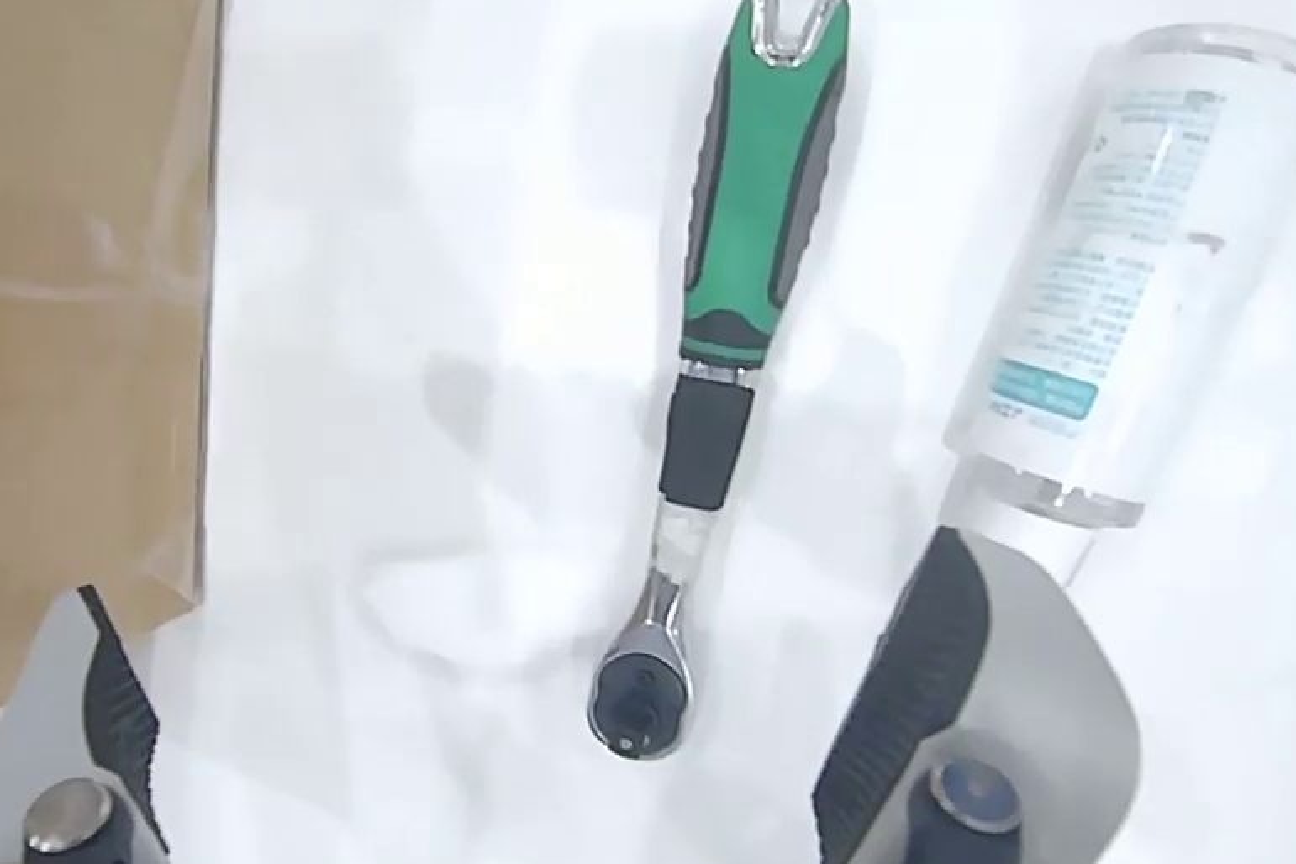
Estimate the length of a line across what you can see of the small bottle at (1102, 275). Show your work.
Real size ≈ 4.1 cm
Edge pixels: (1034, 245), (1227, 332)
Apparent size = √((1227 - 1034)² + (332 - 245)²) = 212 px
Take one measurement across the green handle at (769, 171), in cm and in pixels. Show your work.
Real size ≈ 2.9 cm
Edge pixels: (699, 158), (823, 182)
Apparent size = √((823 - 699)² + (182 - 158)²) = 126 px
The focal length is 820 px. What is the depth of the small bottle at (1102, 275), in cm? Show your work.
Distance from the camera = focal length × real size / apparent size = 820 × 4.1 / 212 = 15.9 cm
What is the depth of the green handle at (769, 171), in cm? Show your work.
Distance from the camera = focal length × real size / apparent size = 820 × 2.9 / 126 = 18.9 cm
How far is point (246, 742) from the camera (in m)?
0.322
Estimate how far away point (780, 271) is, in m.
0.194
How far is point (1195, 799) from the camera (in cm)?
21.1
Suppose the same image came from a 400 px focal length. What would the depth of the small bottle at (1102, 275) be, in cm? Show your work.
Distance from the camera = focal length × real size / apparent size = 400 × 4.1 / 212 = 7.7 cm
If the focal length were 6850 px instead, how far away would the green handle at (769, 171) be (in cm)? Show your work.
Distance from the camera = focal length × real size / apparent size = 6850 × 2.9 / 126 = 157.7 cm
